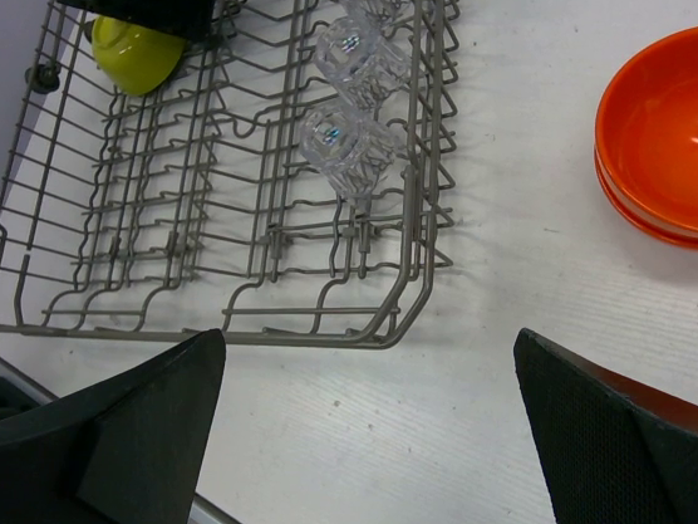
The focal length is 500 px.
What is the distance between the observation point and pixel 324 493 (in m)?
0.350

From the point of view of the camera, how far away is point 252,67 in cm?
48.7

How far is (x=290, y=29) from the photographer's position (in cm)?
47.4

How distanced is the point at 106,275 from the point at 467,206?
388 mm

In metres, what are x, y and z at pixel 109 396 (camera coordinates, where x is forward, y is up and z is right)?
(0.096, -0.026, -0.046)

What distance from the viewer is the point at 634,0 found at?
0.319 meters

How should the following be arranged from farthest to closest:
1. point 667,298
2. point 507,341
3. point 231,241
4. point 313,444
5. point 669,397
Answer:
point 231,241
point 313,444
point 507,341
point 667,298
point 669,397

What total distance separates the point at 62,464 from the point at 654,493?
9.2 cm

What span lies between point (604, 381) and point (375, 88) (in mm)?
280

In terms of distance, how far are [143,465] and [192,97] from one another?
1.591 feet

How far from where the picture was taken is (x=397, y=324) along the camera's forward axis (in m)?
0.343

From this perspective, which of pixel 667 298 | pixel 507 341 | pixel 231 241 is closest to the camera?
pixel 667 298

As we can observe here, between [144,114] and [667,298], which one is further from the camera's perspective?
[144,114]

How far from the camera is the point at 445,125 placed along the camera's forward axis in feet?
1.205

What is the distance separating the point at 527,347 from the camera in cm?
13.9

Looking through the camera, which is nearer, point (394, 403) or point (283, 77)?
point (394, 403)

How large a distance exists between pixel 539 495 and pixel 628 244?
0.158 meters

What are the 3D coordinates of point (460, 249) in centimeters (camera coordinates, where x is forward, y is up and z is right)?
(34.0, 0.9, 7.7)

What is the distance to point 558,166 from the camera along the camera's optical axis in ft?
1.049

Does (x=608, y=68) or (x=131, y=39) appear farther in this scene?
(x=131, y=39)

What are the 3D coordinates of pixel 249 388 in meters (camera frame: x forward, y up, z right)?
(0.403, -0.103, -0.081)

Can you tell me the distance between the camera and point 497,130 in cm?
34.7

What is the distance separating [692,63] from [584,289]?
0.436 feet
